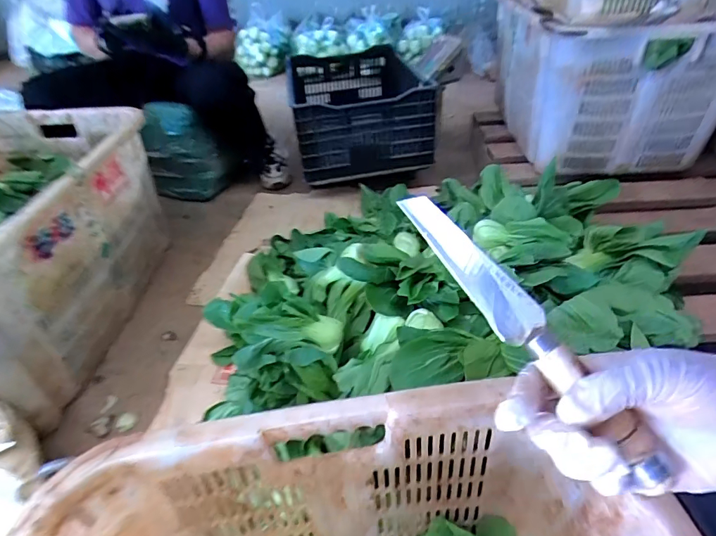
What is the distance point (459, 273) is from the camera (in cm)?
25.5

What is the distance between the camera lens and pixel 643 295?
610 millimetres

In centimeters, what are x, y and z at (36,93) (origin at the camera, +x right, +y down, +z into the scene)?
(-74.0, -40.2, 99.4)

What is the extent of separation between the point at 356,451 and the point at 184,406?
1.537 feet

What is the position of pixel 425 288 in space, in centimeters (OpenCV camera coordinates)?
(8.8, 2.6, 56.0)

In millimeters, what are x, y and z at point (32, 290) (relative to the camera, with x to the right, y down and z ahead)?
(-507, 34, 670)

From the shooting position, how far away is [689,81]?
92.5 cm

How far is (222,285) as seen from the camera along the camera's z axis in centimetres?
103.5

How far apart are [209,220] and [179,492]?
95.3 centimetres

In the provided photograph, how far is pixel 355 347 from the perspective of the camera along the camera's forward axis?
2.002 feet

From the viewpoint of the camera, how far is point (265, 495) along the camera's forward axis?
420mm

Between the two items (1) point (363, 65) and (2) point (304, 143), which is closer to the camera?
(2) point (304, 143)

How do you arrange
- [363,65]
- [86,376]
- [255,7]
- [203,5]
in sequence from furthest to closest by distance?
[255,7] > [363,65] > [203,5] > [86,376]

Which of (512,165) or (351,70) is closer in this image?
(512,165)

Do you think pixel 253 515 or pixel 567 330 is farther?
pixel 567 330

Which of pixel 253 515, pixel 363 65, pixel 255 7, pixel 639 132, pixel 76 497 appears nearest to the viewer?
pixel 76 497

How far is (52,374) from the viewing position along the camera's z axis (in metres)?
0.715

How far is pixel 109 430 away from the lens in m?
0.749

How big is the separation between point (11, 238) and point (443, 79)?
1.071 m

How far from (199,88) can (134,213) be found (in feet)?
1.242

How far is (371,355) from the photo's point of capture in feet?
1.838

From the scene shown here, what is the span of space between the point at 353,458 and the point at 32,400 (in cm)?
57.4

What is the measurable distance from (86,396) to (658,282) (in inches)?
38.03
